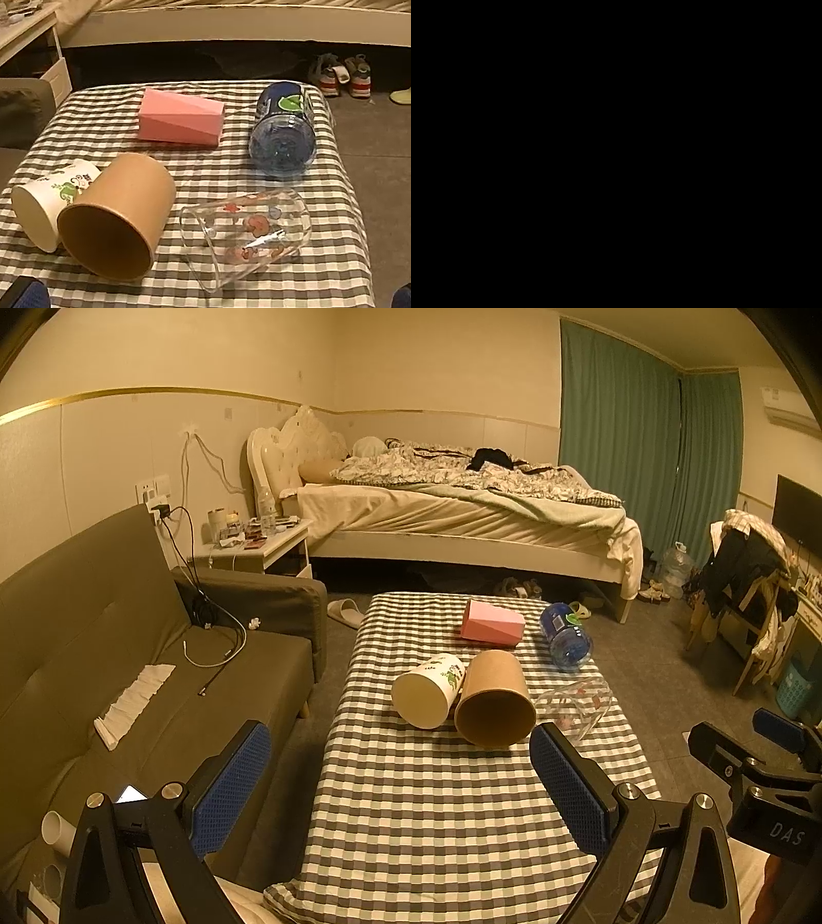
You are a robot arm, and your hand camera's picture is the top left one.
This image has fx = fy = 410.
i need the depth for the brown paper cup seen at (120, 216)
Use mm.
In camera coordinates, the brown paper cup seen at (120, 216) has a depth of 301mm.
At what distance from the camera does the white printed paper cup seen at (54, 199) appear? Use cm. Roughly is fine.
The white printed paper cup seen at (54, 199) is at a depth of 35cm.
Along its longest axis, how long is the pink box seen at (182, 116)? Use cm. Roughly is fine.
End to end, the pink box seen at (182, 116) spans about 10cm.
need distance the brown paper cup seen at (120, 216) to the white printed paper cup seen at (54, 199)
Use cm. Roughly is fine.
The straight-line distance between the brown paper cup seen at (120, 216) and the white printed paper cup seen at (54, 199) is 9cm.
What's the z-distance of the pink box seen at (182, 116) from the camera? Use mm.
The distance from the camera to the pink box seen at (182, 116) is 474mm.
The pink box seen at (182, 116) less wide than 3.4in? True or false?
true
